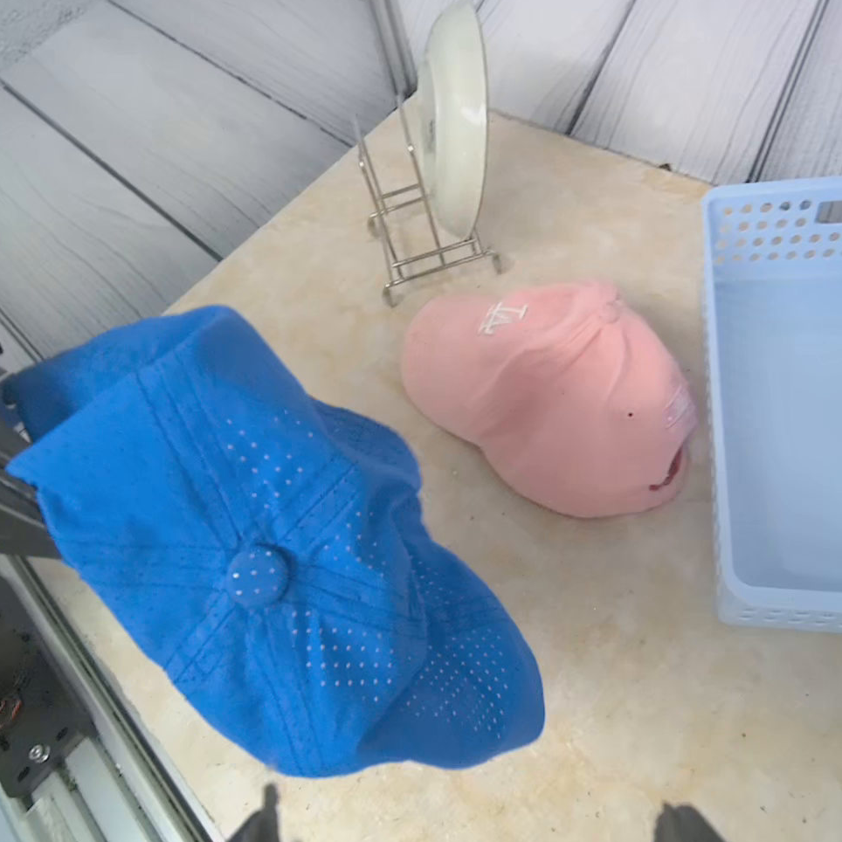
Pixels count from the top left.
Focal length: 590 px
If a reach ended at the pink cap at (542, 370) instead of the blue cap at (228, 501), which way must the arm go to fix it, left or right?
[a] left
[b] right
a

If a portrait-mode effect kept the foreground crisp and blurred the background, which of the blue cap at (228, 501) or the pink cap at (542, 370) would end up sharper?
[a] the blue cap
[b] the pink cap
a

Which way should the gripper drift, left or right, to bump into the blue cap at (228, 501)?
[a] left
[b] right
a

In the OpenGL convention, where the camera looks down the negative z axis, which object has the more negative z value, the blue cap at (228, 501) or the pink cap at (542, 370)?
[a] the blue cap
[b] the pink cap
b

